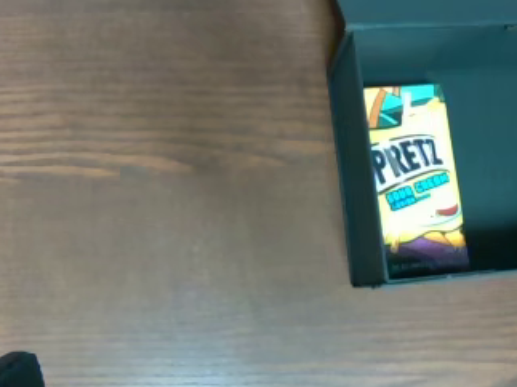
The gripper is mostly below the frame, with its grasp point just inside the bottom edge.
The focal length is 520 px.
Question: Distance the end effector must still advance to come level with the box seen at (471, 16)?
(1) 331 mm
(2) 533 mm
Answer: 1

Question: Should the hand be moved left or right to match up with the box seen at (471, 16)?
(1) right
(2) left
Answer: 1

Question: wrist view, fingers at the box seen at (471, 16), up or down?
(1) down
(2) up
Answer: 2

